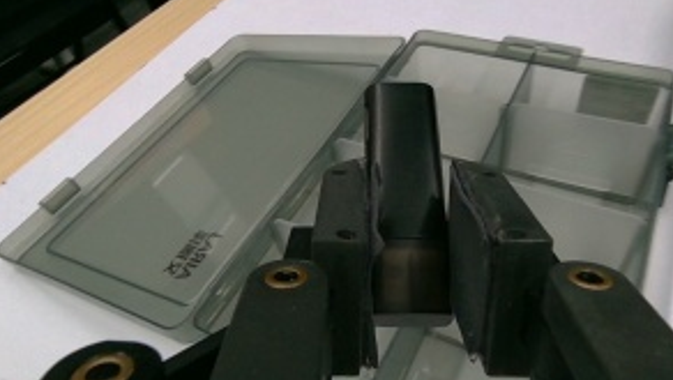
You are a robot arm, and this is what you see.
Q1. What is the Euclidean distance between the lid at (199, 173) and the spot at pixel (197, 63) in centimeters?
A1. I get 9.6 centimeters.

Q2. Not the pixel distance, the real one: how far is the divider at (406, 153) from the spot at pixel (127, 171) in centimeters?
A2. Somewhere around 21.8 centimeters.

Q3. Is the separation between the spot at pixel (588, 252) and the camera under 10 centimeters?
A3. no

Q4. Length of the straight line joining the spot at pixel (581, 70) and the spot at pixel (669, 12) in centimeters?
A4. The distance is about 15.2 centimeters.

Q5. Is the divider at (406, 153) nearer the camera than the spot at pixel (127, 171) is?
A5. yes

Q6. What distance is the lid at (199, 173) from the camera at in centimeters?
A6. 27.5 centimeters from the camera.

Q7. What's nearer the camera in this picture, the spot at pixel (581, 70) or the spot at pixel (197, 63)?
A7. Closer: the spot at pixel (581, 70)

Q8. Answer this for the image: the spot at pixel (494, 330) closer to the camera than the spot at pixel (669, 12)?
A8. yes

